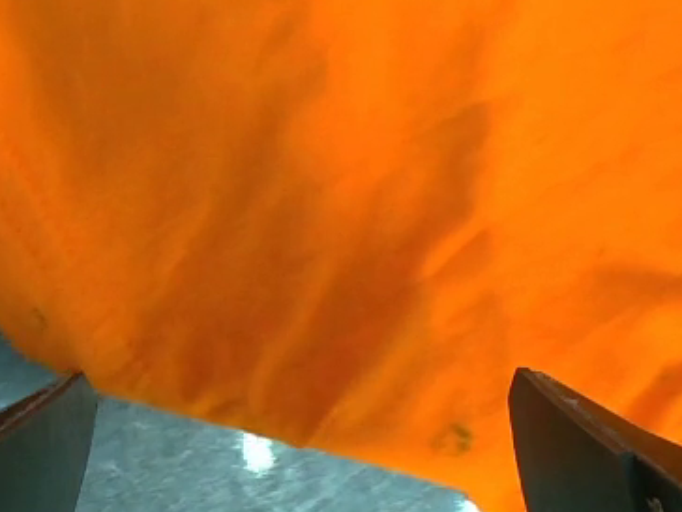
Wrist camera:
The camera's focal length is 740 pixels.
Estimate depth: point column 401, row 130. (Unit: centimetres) about 17.2cm
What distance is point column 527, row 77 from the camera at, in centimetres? about 18.5cm
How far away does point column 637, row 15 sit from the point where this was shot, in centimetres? about 19.7cm
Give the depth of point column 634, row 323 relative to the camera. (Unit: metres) about 0.221m
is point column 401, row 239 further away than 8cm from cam yep
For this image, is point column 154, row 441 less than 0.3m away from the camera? yep
